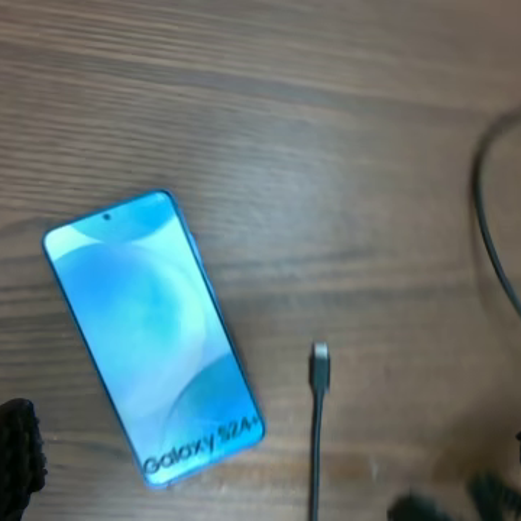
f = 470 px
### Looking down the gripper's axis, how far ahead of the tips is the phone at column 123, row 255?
161 millimeters.

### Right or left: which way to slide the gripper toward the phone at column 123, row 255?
Left, I think.

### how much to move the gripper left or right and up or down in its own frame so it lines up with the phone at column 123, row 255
Go 81 millimeters to the left and 38 millimeters down.

